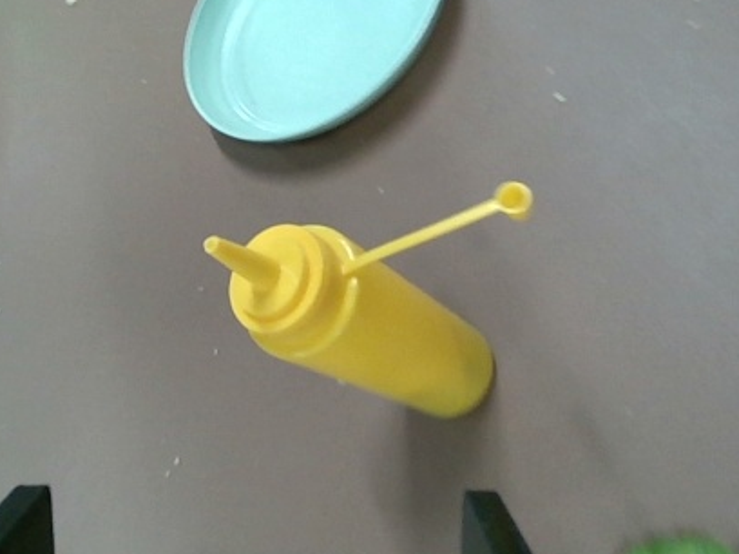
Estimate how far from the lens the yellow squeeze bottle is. Roughly 0.218 metres.
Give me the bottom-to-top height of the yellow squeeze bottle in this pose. Roughly 0.160 metres.
